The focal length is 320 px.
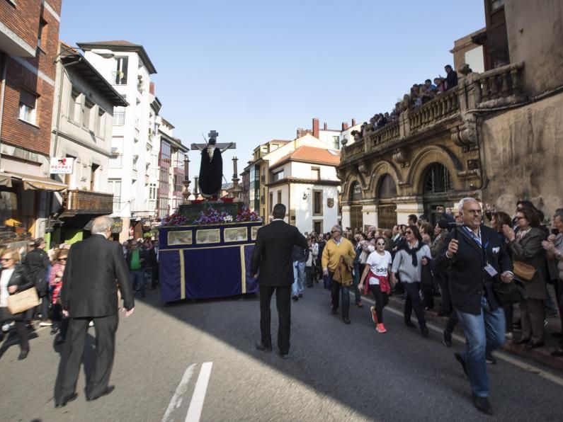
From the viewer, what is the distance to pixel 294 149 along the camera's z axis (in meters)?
40.5

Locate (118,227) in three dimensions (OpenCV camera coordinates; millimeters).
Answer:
(-12317, 1264, 25674)

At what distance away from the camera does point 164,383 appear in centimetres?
378

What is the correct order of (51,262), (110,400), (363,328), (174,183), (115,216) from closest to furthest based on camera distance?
(110,400), (363,328), (51,262), (115,216), (174,183)

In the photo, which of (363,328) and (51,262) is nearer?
(363,328)

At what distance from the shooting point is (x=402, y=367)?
3.84 metres

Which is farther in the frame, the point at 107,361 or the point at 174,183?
the point at 174,183

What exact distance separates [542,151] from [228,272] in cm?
805

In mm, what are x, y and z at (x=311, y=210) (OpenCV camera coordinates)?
(3635, -53, 36792)

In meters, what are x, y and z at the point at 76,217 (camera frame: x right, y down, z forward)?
(-10.97, 0.36, 18.36)

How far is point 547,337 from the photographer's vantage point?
14.6 ft

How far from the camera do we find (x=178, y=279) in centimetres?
831

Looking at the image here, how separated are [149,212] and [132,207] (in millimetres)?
5177

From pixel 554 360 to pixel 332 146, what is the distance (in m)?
46.3

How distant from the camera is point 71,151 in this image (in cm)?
1639

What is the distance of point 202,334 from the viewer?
562 cm

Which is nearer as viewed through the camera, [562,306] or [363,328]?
[562,306]

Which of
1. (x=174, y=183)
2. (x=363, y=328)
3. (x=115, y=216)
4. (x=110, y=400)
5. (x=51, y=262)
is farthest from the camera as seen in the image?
(x=174, y=183)

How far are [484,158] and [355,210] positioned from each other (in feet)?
27.2

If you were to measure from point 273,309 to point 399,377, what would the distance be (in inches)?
145

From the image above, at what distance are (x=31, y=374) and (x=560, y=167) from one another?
9.96 metres

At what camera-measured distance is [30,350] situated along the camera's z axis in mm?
5568

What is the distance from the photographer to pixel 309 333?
17.7 ft
